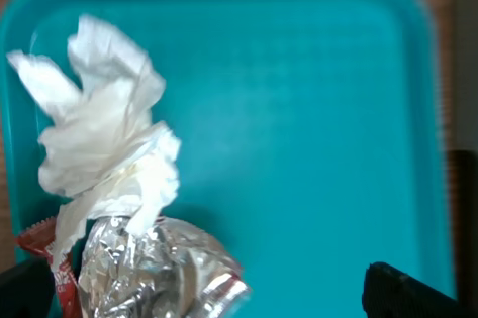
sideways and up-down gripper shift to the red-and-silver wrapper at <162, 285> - 28 mm left, 84 mm down
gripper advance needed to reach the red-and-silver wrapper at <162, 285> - 73 mm
